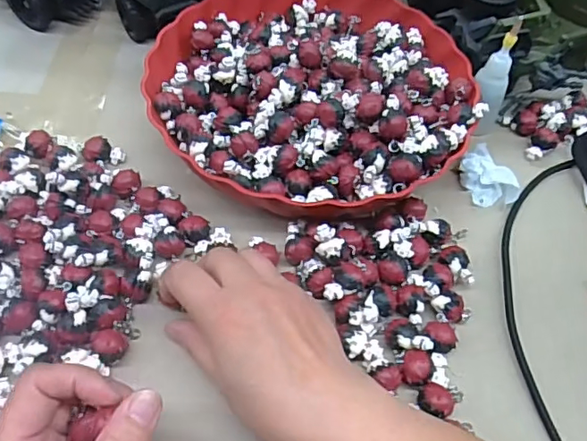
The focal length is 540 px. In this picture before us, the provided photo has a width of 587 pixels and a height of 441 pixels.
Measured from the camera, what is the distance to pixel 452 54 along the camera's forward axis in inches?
17.54

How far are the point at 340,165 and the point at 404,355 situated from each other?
0.427 feet

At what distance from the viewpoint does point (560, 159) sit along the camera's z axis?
0.43 meters

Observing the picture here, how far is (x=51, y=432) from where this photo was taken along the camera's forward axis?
0.24m

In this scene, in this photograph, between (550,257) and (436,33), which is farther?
(436,33)

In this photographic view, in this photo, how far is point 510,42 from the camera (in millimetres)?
399

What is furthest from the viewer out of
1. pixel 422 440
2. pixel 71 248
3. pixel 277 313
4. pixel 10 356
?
pixel 71 248

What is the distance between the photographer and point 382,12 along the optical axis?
48.2 centimetres

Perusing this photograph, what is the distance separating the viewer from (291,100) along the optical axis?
15.20 inches

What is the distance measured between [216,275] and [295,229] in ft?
0.28

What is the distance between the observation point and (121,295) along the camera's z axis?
0.34 metres

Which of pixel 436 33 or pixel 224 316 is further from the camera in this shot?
pixel 436 33

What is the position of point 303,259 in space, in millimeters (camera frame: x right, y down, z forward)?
(6, 26, 358)

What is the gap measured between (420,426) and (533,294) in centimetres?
14.2

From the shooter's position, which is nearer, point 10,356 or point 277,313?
point 277,313

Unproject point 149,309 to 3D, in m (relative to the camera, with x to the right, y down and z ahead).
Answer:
(-0.091, 0.057, 0.341)

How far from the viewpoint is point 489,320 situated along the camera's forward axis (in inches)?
13.46

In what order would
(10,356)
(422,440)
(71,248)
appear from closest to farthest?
(422,440) < (10,356) < (71,248)

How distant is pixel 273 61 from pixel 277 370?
9.67 inches

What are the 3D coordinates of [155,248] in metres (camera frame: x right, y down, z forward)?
(-0.090, 0.018, 0.353)

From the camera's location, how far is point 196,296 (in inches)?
11.01

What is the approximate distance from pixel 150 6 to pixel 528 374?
0.41 metres

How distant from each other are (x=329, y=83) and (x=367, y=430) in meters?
0.25
